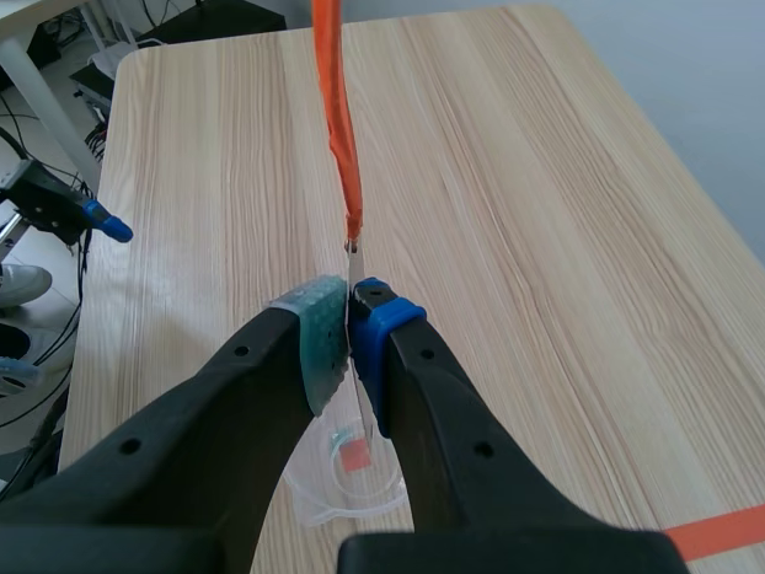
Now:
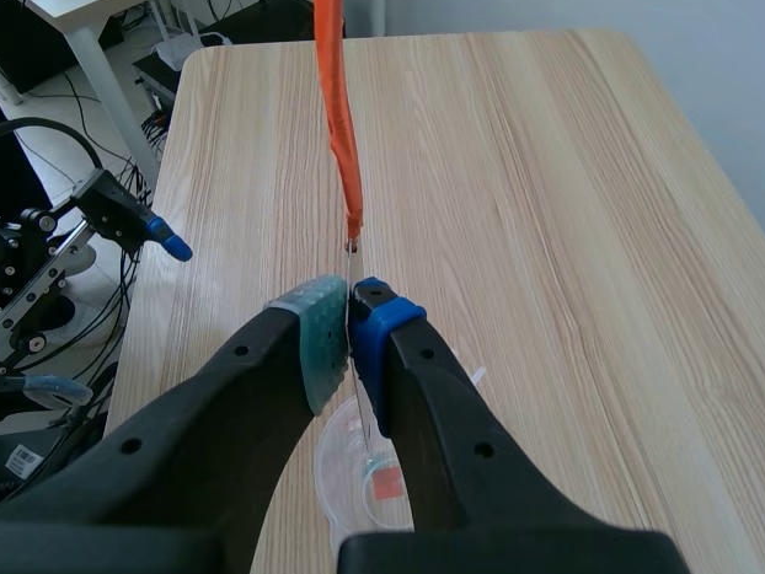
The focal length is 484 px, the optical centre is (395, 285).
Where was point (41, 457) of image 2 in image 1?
[5, 482]
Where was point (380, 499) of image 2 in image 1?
[349, 471]
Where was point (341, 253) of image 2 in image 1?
[292, 239]
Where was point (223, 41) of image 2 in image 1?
[160, 45]
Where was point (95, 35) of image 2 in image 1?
[23, 46]
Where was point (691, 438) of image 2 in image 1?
[644, 380]
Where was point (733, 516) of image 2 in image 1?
[687, 447]
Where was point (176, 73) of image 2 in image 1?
[115, 82]
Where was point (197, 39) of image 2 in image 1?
[134, 47]
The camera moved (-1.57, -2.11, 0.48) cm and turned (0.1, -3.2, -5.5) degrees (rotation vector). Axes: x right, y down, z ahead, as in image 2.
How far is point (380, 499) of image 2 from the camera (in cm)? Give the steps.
In image 1: (349, 471)
Lens distortion: small
Corrected for the turn = (349, 471) rotated by (-0.1, 3.2, 5.5) degrees = (359, 467)
Parallax in y = 467 − 499 = -32 px
Pixels from centre = 467 − 285 = 182 px
Depth = (focal length × move down − pixels from centre × move ahead) / parallax = (484 × (-2.11) − 182 × 0.48) / (-32) = (-1021.24 − 87.36) / (-32) = -1108.6 / (-32) = 34.6 cm
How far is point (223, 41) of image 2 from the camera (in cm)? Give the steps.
In image 1: (160, 45)
Lens distortion: small
Corrected for the turn = (160, 45) rotated by (-0.1, 3.2, 5.5) degrees = (216, 32)
Parallax in y = 32 − 41 = -9 px, too small to triangulate
Depth ≈ 112.8 cm
